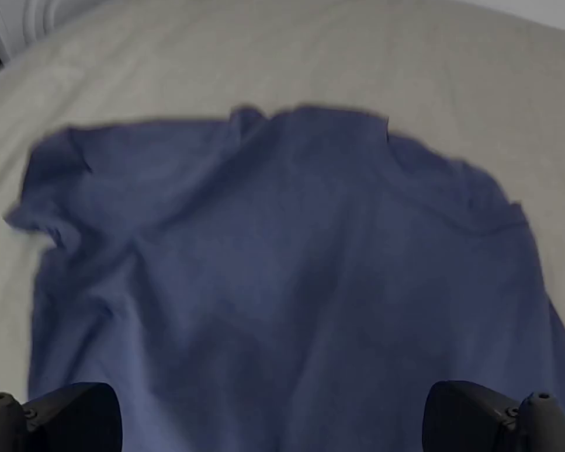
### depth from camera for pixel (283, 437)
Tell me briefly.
From the lens, pixel (283, 437) is about 5.7 in away.

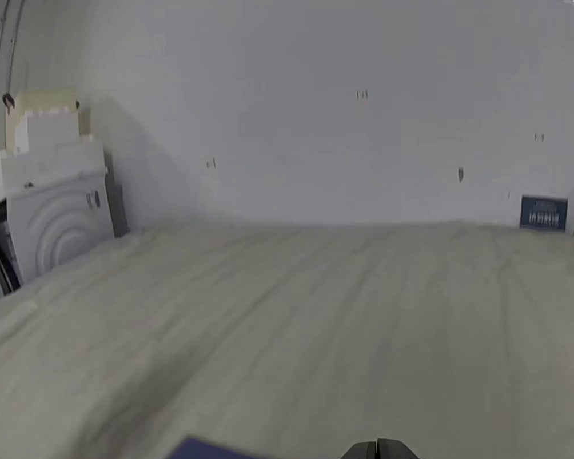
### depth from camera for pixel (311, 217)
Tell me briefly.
From the lens, pixel (311, 217) is about 48.8 in away.

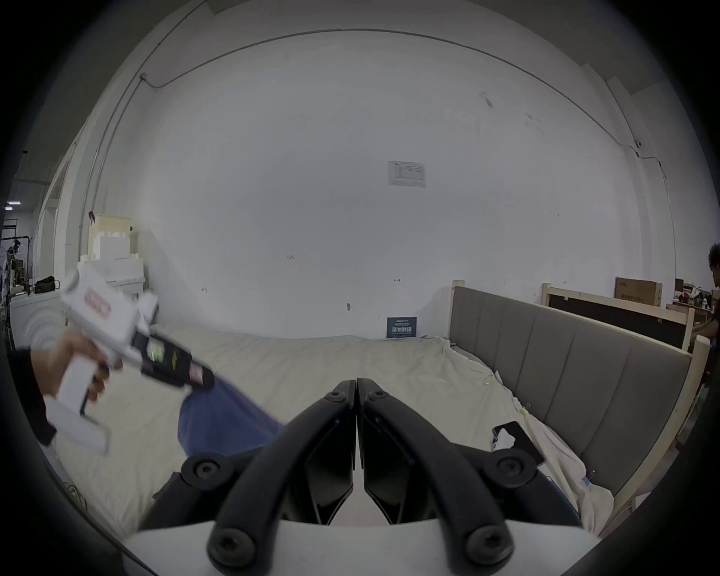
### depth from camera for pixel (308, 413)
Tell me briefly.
From the lens, pixel (308, 413) is about 2.8 in away.

